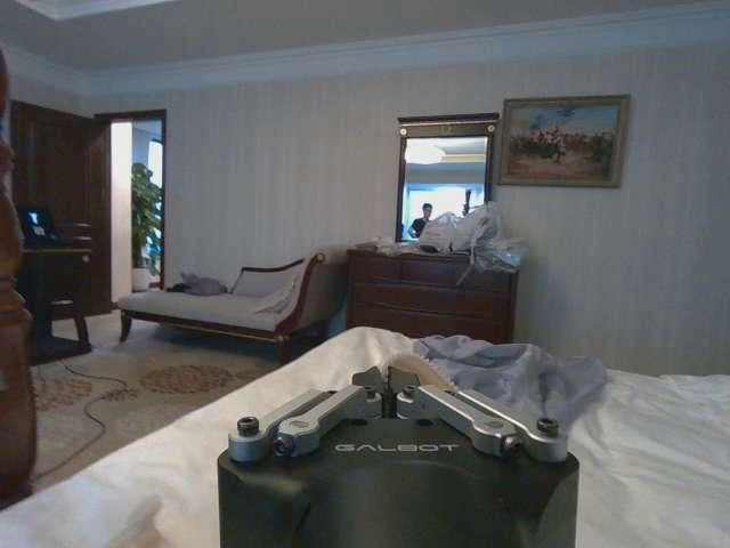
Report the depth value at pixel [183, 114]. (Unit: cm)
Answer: 423.8 centimeters
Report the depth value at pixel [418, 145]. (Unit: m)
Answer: 3.440 meters
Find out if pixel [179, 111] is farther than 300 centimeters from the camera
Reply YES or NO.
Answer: YES
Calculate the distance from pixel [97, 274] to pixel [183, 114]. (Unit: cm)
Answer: 193.6 centimeters
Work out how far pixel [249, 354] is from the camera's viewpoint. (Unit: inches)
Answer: 139.6 inches
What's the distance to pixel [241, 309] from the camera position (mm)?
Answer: 3341 millimeters
